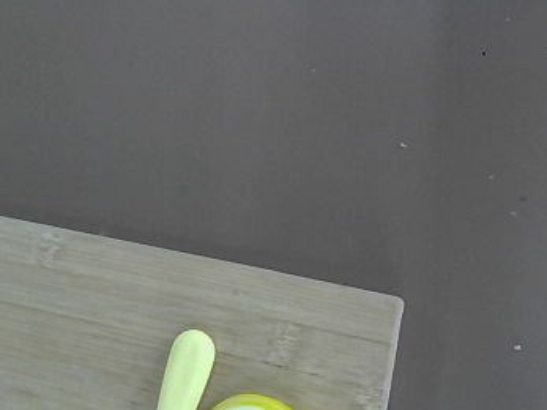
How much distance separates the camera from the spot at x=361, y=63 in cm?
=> 36.4 cm
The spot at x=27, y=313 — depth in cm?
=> 40.7 cm
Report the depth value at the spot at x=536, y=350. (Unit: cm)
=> 34.2 cm
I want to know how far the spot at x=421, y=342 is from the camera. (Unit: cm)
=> 35.8 cm
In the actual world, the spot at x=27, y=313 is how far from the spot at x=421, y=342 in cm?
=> 20.8 cm
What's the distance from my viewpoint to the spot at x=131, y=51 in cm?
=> 40.2 cm
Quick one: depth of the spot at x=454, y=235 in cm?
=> 35.2 cm
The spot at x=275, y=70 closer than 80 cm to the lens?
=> yes
